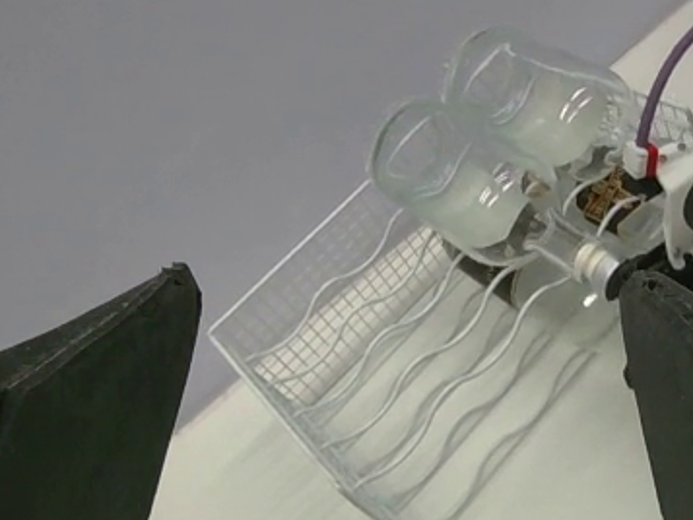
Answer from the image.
Q: Which of point (649, 402) or point (59, 359) is the shorter distance from the camera?
[A] point (649, 402)
[B] point (59, 359)
A: B
Q: between point (226, 293) and point (63, 134) which is further from camera
[A] point (63, 134)
[B] point (226, 293)
A: B
Q: Find how much deeper point (379, 41) is than point (672, 235) in this image.
[A] 9.3 in
[B] 6.1 in
[C] 21.3 in
[D] 14.1 in
A: A
Q: How far are point (649, 402) and point (379, 41) from each other?
[A] 10.9 in
[B] 50.8 in
[C] 23.5 in
[D] 5.0 in
A: C
Q: depth of point (686, 321)
[A] 2.1 in
[B] 4.3 in
A: B
Q: Report the point-to-point distance between point (686, 321) and point (63, 134).
[A] 41.8 in
[B] 22.5 in
A: B
Q: From point (226, 293), how far is point (59, 359)?
[A] 13.0 in
[B] 25.6 in
A: B
